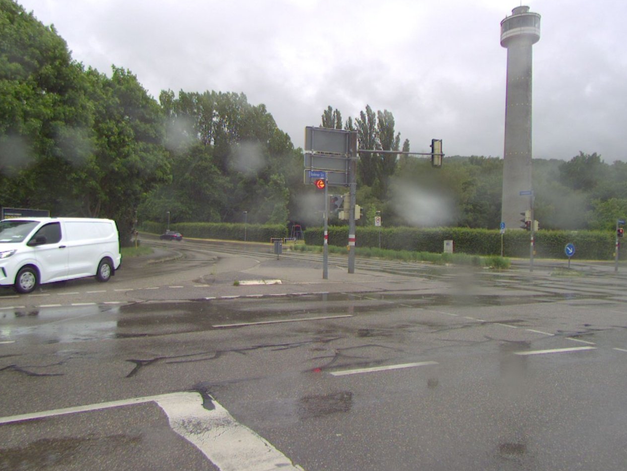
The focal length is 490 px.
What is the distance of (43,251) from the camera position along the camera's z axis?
40.7 ft

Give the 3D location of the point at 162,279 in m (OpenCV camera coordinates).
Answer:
(-4.62, 1.30, 14.55)

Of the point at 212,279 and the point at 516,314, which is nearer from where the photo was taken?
the point at 516,314

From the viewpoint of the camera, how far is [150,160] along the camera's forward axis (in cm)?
2810

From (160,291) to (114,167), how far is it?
16.9 m

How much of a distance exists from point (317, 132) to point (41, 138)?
11.7 m

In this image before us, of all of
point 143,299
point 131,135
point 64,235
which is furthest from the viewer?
point 131,135

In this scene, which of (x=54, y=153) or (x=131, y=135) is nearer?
(x=54, y=153)

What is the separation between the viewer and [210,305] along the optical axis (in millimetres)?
14787

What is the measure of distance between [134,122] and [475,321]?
25467 mm

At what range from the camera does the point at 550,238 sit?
49.6 metres

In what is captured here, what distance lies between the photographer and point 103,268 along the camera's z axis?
590 inches

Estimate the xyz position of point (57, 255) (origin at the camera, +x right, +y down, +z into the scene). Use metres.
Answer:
(-7.07, 0.53, 12.86)

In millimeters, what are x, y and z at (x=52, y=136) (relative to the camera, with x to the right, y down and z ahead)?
(-11261, -4121, 20071)

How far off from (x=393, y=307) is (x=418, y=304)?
0.91 meters

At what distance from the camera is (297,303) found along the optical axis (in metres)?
10.9

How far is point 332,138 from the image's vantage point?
2178 cm

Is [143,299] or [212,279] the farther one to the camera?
[212,279]

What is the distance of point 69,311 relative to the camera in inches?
525

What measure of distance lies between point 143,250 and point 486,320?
25681mm

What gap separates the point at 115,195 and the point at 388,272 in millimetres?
25351

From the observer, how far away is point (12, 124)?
17793 millimetres

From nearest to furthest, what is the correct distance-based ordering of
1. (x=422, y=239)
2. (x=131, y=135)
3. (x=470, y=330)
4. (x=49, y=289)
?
(x=470, y=330), (x=49, y=289), (x=131, y=135), (x=422, y=239)
